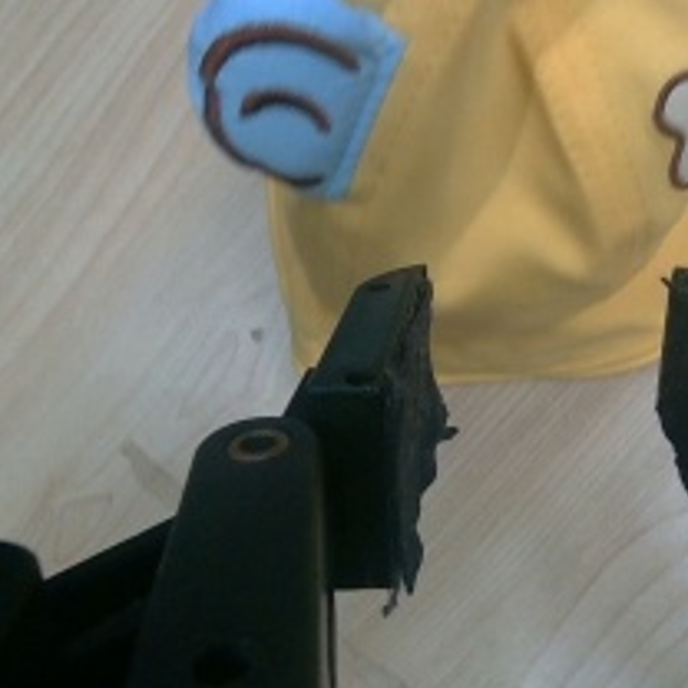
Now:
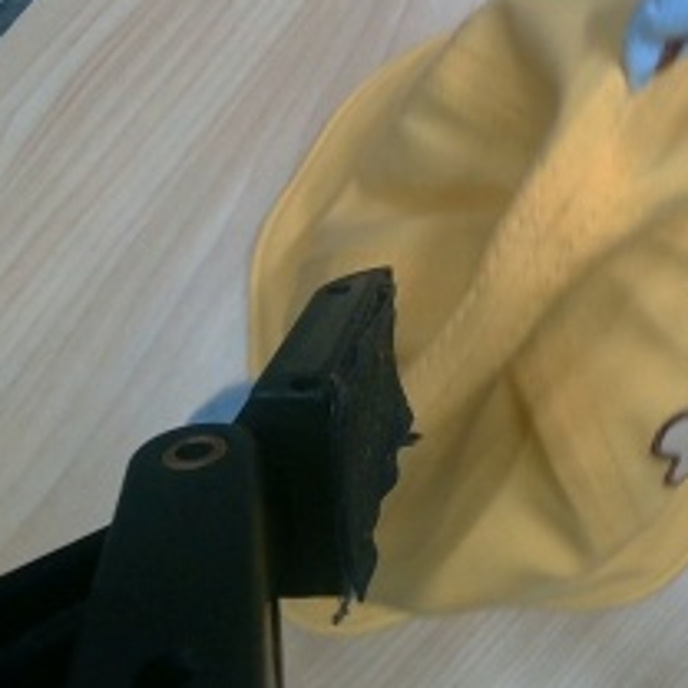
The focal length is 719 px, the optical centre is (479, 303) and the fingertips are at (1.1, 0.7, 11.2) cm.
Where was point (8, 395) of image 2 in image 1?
[36, 188]
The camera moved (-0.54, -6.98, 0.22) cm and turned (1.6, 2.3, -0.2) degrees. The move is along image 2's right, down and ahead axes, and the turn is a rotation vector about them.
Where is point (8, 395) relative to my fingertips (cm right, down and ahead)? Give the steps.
Same point in image 1: (36, 188)
Lens distortion: small
Without the rotation = (36, 188) rotated by (-1.6, -2.3, 0.2) degrees = (-2, 204)
Disparity in y = 204 - 395 = -191 px
Pixels from centre = 204 - 303 = -99 px
Depth = (focal length * move down - pixels from centre * move ahead) / disparity = (719 * (-6.98) - (-99) * 0.22) / (-191) = (-5018.62 - (-21.78)) / (-191) = -4996.84 / (-191) = 26.2 cm
Right of the camera ≈ -17.4 cm
Down from the camera ≈ 3.4 cm
From the fingertips = (right, down, depth) - fingertips = (-17.4, 3.4, 26.2) - (1.1, 0.7, 11.2) = (-18.5, 2.7, 15.0) cm
Would closing now pinch that exact spot? no
